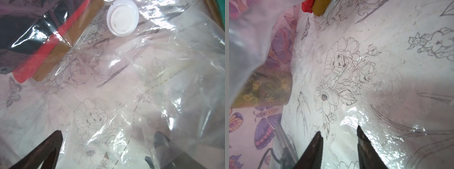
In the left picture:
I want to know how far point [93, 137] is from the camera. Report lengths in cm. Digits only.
24

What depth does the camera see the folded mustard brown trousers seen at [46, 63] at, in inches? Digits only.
9

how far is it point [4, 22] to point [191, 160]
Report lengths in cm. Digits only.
30

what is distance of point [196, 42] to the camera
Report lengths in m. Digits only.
0.21

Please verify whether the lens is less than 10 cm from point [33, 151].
Yep.

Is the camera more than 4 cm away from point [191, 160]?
Yep.

